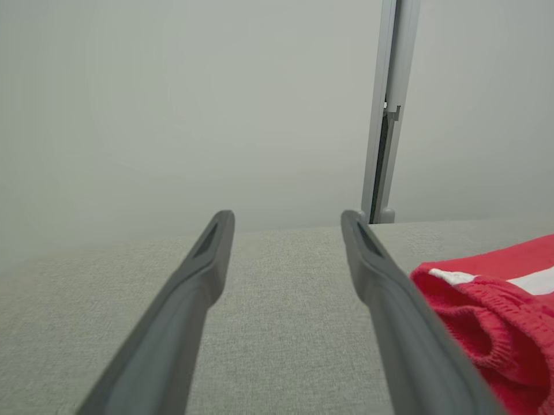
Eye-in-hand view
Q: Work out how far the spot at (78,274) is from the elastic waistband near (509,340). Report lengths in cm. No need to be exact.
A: 42
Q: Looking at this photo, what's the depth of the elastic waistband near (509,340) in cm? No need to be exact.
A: 16
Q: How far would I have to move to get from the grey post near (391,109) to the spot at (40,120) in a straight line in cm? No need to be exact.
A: 81
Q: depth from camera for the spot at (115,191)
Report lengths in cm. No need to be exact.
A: 72
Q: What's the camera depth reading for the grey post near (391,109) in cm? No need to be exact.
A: 67
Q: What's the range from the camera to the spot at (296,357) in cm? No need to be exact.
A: 21
